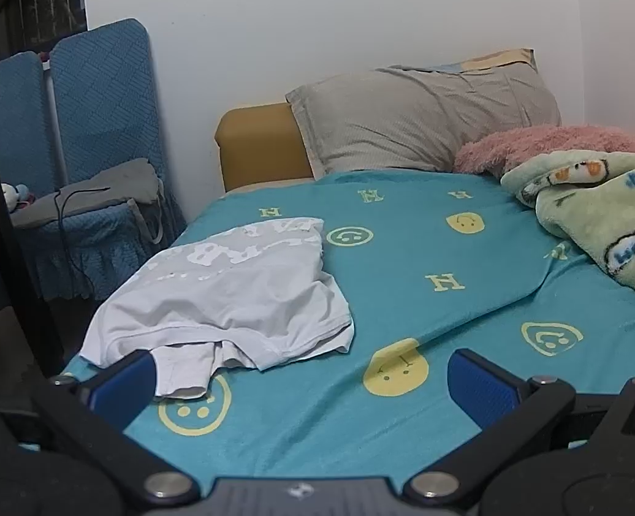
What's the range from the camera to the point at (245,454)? roughly 33.5 cm
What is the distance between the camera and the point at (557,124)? roughly 101.9 cm
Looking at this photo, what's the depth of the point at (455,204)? roughly 83.0 cm
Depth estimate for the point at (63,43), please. roughly 115.7 cm
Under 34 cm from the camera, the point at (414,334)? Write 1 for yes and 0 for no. 0
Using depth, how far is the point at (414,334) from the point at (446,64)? roughly 90.4 cm
